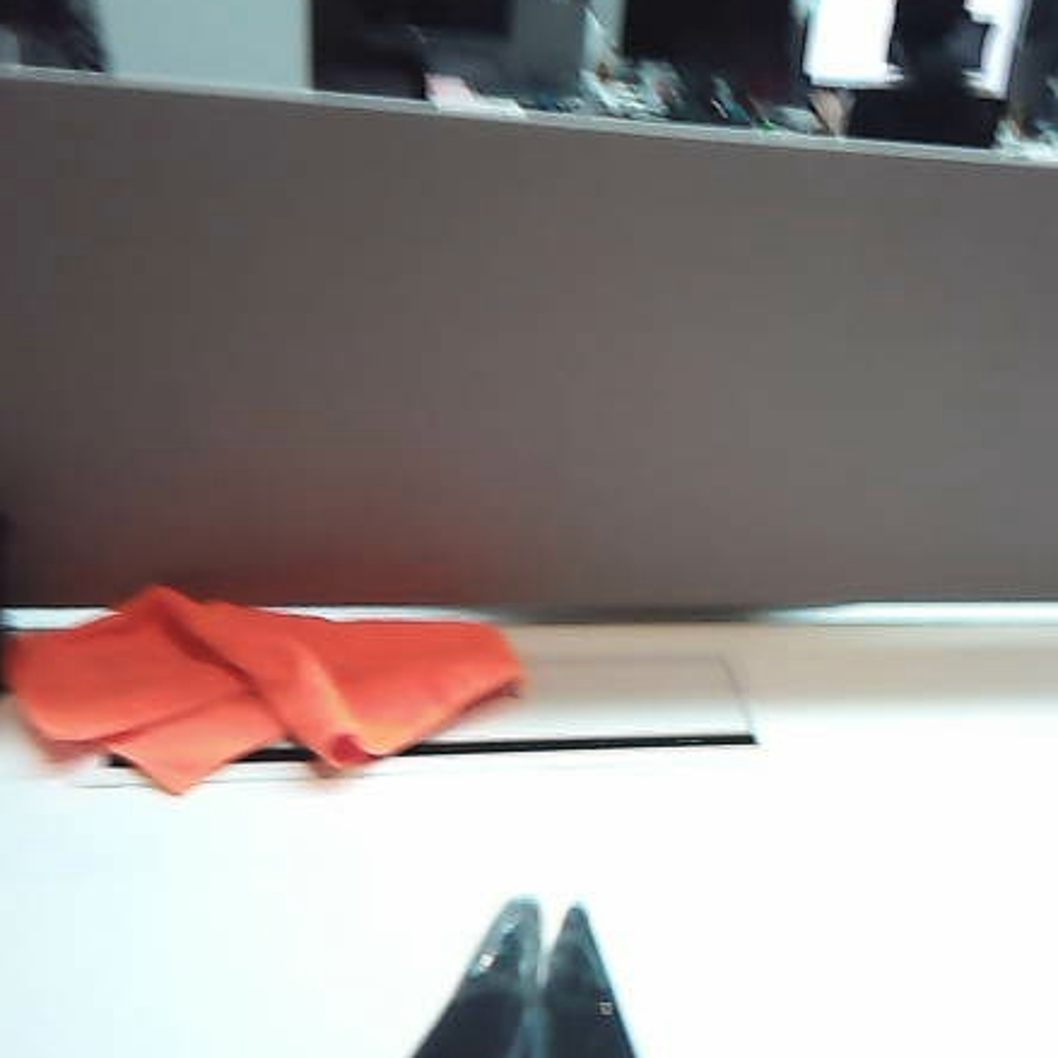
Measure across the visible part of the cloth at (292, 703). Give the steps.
Real size ~ 26.5 cm
Edge pixels: (6, 672), (447, 721)
Apparent size = sqrt((447 - 6)**2 + (721 - 672)**2) = 444 px
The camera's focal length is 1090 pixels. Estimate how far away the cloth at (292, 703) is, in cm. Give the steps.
Depth = focal length * real size / apparent size = 1090 * 26.5 / 444 = 65.1 cm
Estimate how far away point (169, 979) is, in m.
0.489
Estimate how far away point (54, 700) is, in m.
0.641
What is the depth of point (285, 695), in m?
0.643
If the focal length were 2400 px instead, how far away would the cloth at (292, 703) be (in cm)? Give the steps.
Depth = focal length * real size / apparent size = 2400 * 26.5 / 444 = 143.2 cm
